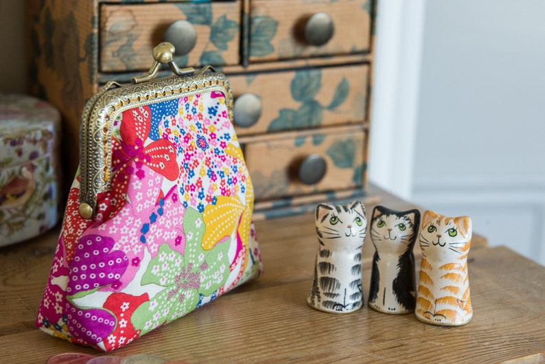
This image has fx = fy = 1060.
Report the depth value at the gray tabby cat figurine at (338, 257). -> 413 mm.
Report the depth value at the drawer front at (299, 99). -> 516 mm.
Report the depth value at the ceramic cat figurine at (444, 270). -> 406 mm.
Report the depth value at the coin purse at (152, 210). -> 388 mm.
